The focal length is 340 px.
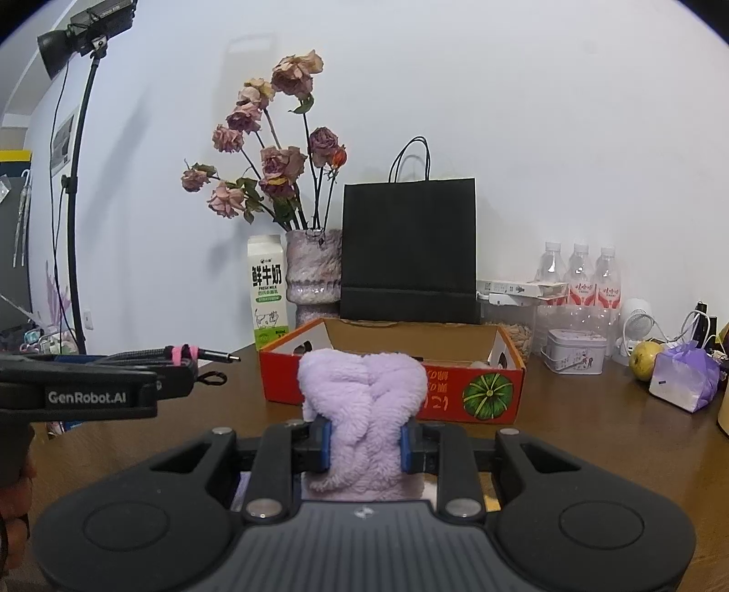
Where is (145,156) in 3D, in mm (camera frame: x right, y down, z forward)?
(-778, -607, 896)

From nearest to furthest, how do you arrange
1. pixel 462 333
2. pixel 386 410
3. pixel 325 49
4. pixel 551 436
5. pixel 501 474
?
1. pixel 501 474
2. pixel 386 410
3. pixel 551 436
4. pixel 462 333
5. pixel 325 49

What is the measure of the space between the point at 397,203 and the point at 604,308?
1.462 ft

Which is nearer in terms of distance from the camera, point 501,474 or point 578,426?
point 501,474

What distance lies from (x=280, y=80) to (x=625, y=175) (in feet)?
2.232

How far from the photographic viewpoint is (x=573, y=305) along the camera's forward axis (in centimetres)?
55.8

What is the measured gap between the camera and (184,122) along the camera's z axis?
816mm

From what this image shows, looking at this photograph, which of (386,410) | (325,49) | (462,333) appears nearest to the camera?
(386,410)

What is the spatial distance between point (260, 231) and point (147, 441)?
0.617 meters

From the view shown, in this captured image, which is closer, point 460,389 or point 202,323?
point 460,389

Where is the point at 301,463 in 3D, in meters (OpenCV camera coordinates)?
(-0.019, 0.040, 0.094)

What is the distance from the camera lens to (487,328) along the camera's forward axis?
1.828ft

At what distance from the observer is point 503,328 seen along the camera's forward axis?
0.531 m

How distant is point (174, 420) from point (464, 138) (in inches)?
28.29

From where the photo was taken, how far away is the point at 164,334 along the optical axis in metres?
1.010

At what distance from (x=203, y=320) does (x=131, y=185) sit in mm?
625

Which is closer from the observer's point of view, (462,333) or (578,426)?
(578,426)

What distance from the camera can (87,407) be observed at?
4.38 inches

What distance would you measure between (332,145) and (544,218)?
1.411 ft

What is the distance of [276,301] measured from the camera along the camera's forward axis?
0.656 m

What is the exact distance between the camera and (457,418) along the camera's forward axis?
375 mm

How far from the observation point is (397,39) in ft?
1.902

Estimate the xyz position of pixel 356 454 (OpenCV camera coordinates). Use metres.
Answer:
(-0.003, 0.040, 0.103)
